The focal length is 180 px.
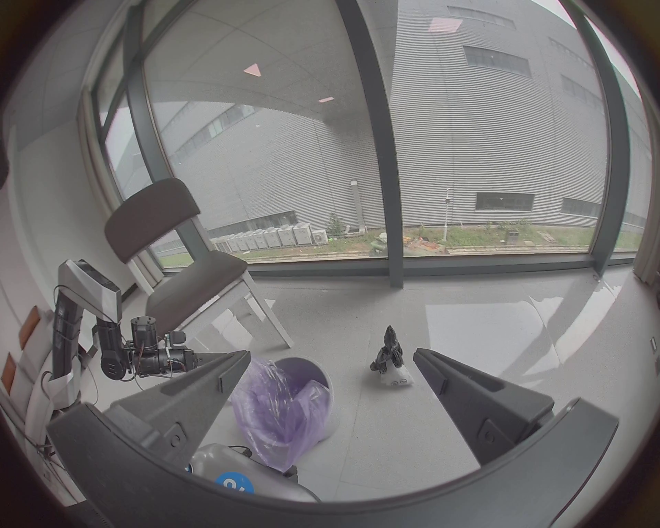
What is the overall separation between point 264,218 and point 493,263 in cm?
123.8

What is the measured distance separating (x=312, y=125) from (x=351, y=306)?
0.806m

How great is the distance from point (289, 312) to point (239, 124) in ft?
3.195

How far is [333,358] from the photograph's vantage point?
2.049 ft

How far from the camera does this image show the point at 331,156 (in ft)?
2.277

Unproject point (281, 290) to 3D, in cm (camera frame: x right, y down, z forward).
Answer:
(-27.3, 15.2, 101.3)

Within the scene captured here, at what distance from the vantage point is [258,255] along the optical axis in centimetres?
117.8

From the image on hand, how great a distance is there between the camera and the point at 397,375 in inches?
18.66

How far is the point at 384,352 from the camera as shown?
0.495 m

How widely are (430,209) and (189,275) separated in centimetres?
98.7

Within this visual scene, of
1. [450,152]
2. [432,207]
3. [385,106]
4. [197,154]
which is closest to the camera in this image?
[385,106]

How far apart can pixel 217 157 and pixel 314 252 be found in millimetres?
799

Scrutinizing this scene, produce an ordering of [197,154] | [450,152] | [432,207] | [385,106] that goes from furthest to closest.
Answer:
[197,154], [432,207], [450,152], [385,106]

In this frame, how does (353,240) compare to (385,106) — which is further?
(353,240)

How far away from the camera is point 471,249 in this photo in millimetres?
721

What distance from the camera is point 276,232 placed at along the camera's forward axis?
1024 millimetres

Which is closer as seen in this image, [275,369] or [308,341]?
[275,369]

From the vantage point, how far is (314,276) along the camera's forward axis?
40.63 inches

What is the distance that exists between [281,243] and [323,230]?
0.298 metres

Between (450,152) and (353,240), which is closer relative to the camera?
(450,152)

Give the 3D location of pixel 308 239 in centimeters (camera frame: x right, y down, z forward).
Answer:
(-11.1, -13.4, 98.6)

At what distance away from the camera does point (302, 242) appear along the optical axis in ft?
3.316

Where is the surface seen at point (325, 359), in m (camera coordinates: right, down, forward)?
(-0.013, 0.360, 0.630)
